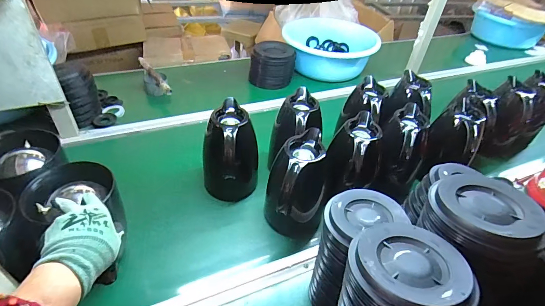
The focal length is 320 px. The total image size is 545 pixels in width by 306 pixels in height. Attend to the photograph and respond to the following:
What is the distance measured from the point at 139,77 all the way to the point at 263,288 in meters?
0.863

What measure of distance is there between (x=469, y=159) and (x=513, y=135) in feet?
0.902

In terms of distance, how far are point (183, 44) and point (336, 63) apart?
81.0 cm

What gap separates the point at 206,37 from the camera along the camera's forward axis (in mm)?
1624

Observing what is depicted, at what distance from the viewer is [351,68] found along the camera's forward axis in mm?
1225

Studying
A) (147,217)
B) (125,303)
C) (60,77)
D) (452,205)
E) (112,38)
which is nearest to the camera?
(452,205)

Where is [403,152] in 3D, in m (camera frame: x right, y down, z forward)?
(0.274, -0.001, 0.663)

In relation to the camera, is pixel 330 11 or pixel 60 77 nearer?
pixel 60 77

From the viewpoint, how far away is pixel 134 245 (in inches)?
24.55

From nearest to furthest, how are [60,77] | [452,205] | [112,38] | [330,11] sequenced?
1. [452,205]
2. [60,77]
3. [112,38]
4. [330,11]

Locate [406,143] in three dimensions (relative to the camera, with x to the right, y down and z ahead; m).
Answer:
(0.279, -0.019, 0.659)

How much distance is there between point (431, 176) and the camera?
51.0 centimetres

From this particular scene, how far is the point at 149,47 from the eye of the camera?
4.980 feet

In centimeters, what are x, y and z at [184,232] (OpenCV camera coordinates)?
(-18.8, 16.8, 67.1)

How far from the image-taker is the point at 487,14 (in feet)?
5.411

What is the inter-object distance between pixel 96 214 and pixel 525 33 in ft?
6.583

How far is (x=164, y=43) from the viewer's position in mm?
1551

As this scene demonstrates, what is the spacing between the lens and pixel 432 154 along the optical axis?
2.638 feet

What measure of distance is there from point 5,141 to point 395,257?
0.655m

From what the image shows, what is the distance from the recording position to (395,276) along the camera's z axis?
12.14 inches

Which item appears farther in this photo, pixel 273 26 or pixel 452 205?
pixel 273 26

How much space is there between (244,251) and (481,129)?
614 mm

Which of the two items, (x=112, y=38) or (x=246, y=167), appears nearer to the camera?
(x=246, y=167)
